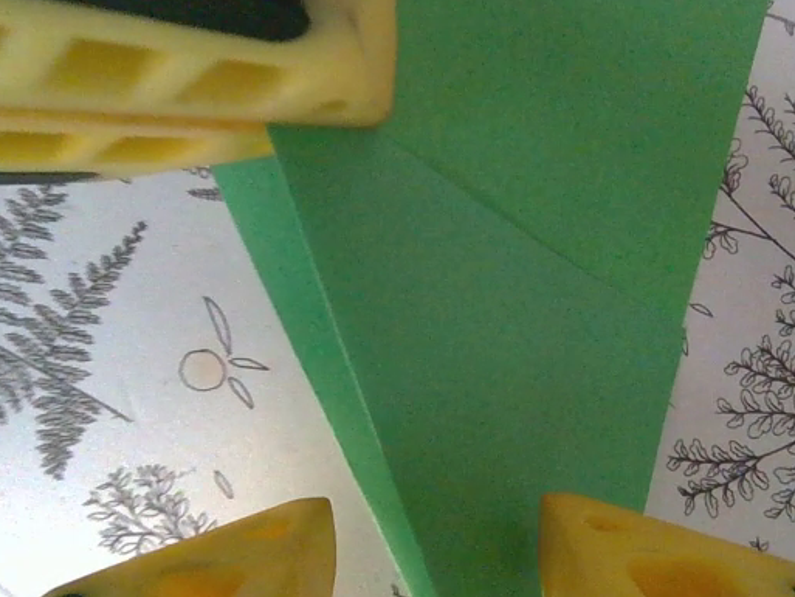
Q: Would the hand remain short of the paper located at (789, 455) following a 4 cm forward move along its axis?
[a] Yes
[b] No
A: b
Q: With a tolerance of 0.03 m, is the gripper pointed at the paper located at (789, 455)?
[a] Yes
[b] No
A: b
